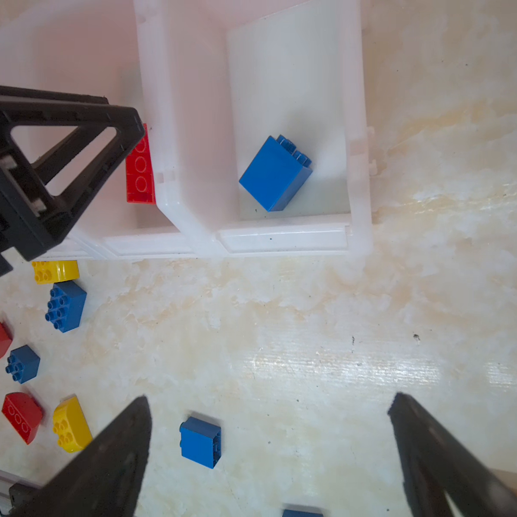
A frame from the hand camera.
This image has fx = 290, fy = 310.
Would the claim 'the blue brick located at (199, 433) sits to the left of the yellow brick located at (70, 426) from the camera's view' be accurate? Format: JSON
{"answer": "no"}
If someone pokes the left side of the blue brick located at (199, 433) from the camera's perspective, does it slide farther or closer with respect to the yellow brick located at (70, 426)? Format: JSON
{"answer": "farther"}
